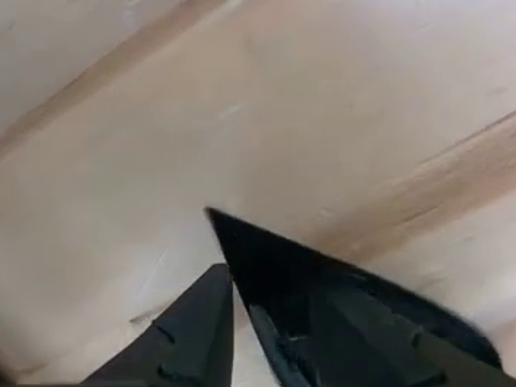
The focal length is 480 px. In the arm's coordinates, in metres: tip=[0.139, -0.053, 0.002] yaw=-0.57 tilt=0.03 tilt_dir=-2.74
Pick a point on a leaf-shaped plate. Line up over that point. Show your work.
Leaf-shaped plate: at (268, 264)
Where the gripper would land: (274, 281)
Gap right in the image ~ -0.001 m
Gap up in the image ~ 0.003 m
Image right, in the arm's axes = (cos(yaw), sin(yaw)) = (cos(-0.57), sin(-0.57)) = (0.842, -0.540)
Image up, in the arm's axes = (-sin(yaw), cos(yaw)) = (0.540, 0.842)
Move = gap right * image right + gap up * image up = -0.001 * (0.842, -0.540) + 0.003 * (0.540, 0.842) = (0.001, 0.003) m
Goal = tip + move = (0.139, -0.053) + (0.001, 0.003) = (0.140, -0.050) m
Length of the move = sqrt(0.001**2 + 0.003**2) = 0.003 m
Lined up before moving (within 0.02 m)? 0.003 < 0.02, so yes
